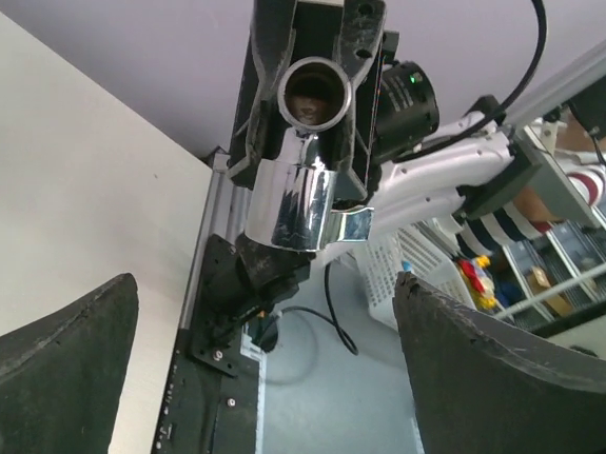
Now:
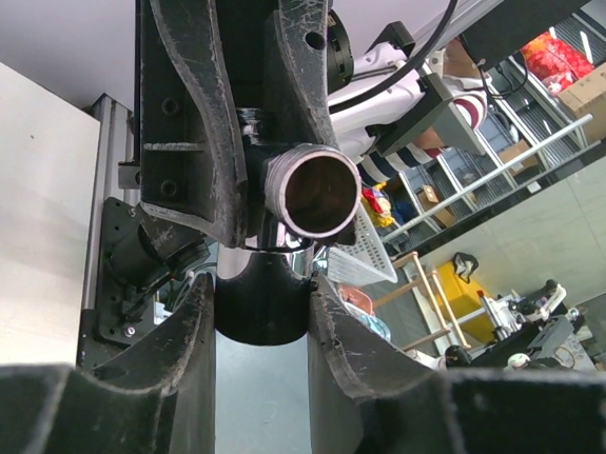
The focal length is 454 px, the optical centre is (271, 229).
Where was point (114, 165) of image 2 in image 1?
[220, 208]
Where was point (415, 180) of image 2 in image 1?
[524, 261]
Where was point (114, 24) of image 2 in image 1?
[234, 87]
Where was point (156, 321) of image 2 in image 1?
[242, 352]
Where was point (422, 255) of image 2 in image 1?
hidden
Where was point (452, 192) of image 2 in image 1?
[567, 277]
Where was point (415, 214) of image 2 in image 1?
[523, 297]
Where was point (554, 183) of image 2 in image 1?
out of view
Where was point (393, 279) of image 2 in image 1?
hidden
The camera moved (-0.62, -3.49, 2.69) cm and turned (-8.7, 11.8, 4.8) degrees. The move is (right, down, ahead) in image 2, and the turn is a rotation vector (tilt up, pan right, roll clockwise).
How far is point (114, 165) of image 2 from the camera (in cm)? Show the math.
In image 1: (220, 208)
Lens distortion: small
With the camera's turn undone = (220, 208) rotated by (8.7, -11.8, -4.8) degrees = (115, 144)
Parallax in y = 144 - 165 = -21 px
Pixels from centre = 144 - 229 = -85 px
Depth = (focal length * move down - pixels from centre * move ahead) / parallax = (454 * (-3.49) - (-85) * 2.69) / (-21) = (-1584.46 - (-228.65)) / (-21) = -1355.81 / (-21) = 64.6 cm
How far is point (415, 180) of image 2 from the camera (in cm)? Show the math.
In image 1: (524, 261)
Lens distortion: small
With the camera's turn undone = (524, 261) rotated by (8.7, -11.8, -4.8) degrees = (412, 176)
Parallax in y = 176 - 180 = -4 px, too small to triangulate
Estimated depth ≈ 427.0 cm
